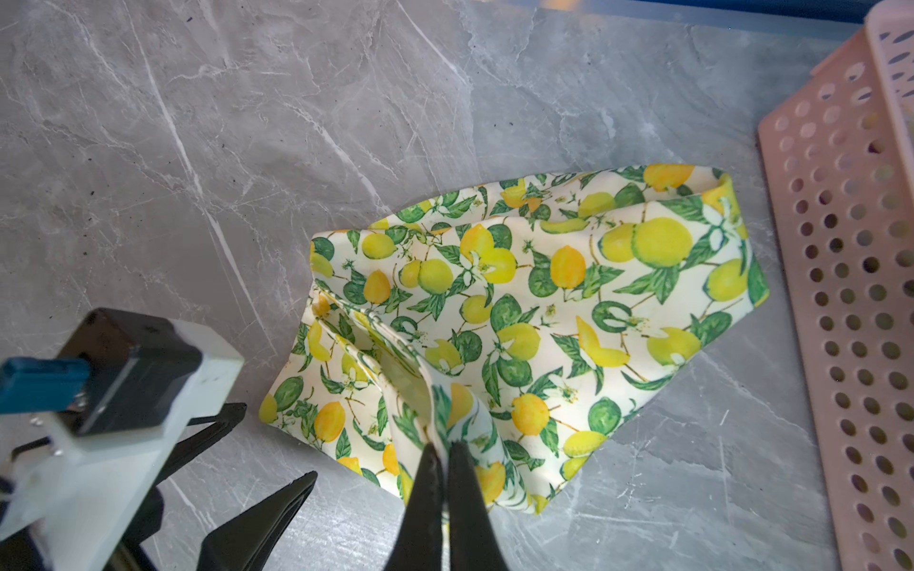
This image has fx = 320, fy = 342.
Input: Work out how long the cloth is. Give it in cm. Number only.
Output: 31.4
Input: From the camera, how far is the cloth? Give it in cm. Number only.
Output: 20.1
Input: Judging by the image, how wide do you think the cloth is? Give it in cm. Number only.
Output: 19.8
